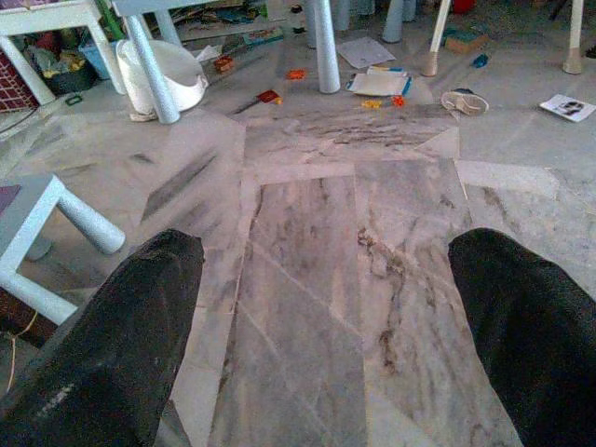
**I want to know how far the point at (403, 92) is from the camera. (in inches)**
57.7 inches

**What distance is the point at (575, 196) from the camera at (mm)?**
1039 millimetres

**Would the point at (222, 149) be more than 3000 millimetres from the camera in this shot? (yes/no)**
no

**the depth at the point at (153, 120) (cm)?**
154.5 centimetres

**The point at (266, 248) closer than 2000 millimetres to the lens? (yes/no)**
yes

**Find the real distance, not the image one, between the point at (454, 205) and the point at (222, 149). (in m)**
0.803 metres

